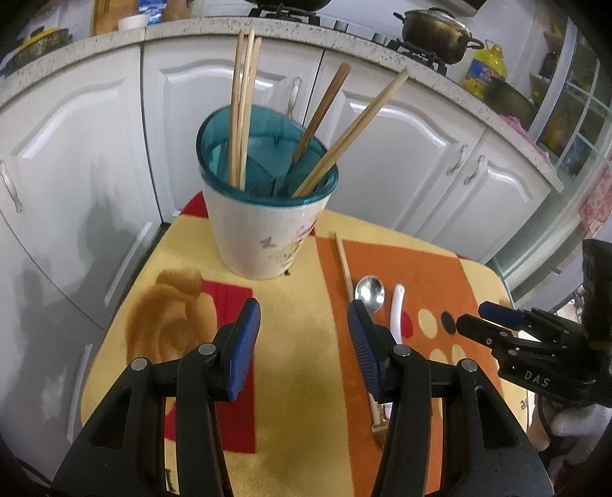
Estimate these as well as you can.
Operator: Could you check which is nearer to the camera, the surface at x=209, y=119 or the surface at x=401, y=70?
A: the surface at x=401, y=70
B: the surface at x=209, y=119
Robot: B: the surface at x=209, y=119
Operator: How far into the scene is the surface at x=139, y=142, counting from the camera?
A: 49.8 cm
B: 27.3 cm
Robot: A: 49.8 cm
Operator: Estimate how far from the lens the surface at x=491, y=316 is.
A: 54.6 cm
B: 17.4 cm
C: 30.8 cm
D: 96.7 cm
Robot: B: 17.4 cm
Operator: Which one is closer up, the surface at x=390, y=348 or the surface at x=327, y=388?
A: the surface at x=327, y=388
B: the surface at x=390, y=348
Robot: B: the surface at x=390, y=348
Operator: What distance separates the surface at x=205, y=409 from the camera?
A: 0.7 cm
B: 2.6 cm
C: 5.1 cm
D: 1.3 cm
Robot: C: 5.1 cm
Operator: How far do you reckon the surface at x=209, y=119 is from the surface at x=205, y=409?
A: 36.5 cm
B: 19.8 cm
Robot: B: 19.8 cm
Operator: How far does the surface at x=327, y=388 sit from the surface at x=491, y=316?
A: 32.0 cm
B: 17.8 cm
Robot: B: 17.8 cm
